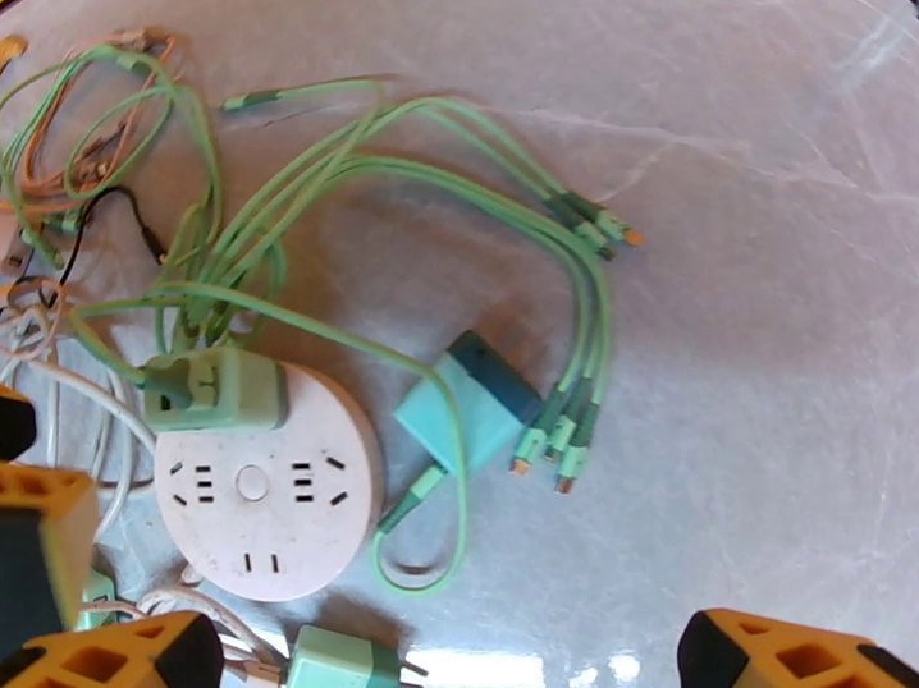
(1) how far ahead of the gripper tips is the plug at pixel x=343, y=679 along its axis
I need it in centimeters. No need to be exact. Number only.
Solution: 5
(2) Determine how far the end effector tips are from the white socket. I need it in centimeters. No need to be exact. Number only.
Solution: 13
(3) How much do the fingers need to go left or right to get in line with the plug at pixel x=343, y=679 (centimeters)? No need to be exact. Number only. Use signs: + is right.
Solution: -5
